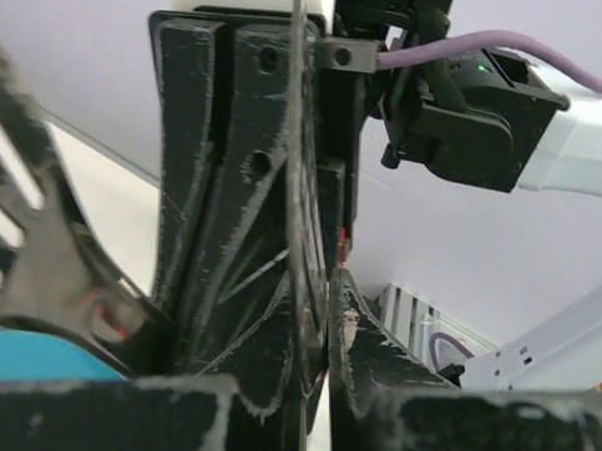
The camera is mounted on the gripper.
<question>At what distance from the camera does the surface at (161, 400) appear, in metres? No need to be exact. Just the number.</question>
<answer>0.03</answer>
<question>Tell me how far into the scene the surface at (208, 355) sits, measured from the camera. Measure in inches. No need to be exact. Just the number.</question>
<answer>7</answer>
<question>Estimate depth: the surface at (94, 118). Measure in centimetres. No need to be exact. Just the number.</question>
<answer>78</answer>
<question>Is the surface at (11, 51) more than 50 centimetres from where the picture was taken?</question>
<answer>yes</answer>
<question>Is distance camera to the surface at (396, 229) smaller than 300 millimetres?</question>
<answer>no</answer>
